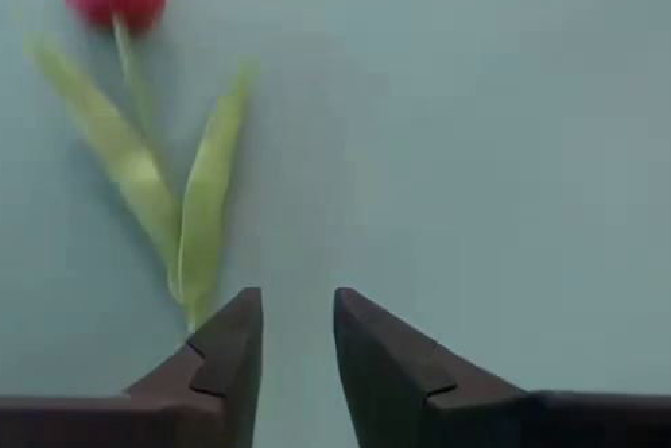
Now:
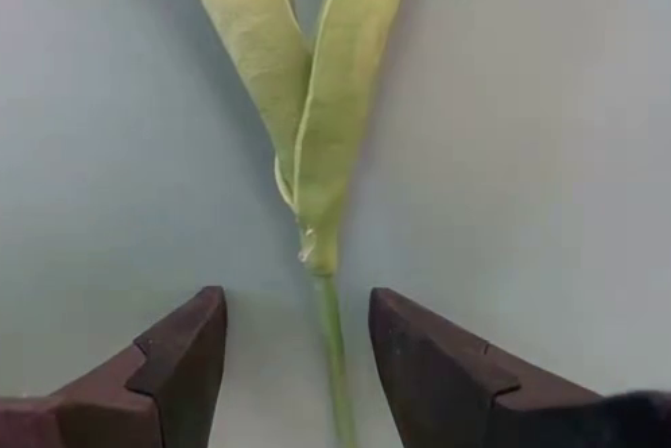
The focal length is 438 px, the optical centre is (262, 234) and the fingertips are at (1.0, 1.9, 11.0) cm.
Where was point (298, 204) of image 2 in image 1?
[182, 298]
